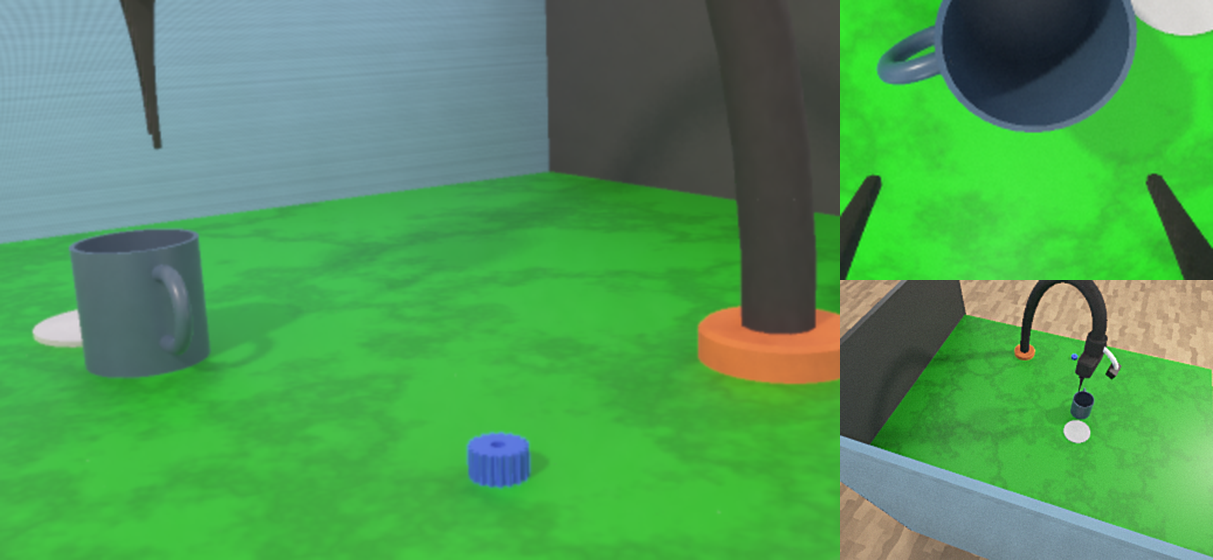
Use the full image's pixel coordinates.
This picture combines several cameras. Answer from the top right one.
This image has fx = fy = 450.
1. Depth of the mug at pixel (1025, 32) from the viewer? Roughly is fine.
0.24 meters
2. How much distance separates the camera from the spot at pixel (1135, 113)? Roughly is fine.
0.27 meters
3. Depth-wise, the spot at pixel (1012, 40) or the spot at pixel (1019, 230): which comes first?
the spot at pixel (1012, 40)
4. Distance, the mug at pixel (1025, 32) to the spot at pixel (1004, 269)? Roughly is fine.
0.19 meters
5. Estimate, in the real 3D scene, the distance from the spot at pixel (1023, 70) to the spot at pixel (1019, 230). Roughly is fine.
0.13 meters
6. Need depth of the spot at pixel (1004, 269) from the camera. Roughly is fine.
0.34 meters
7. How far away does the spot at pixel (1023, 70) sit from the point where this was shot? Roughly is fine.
0.24 meters
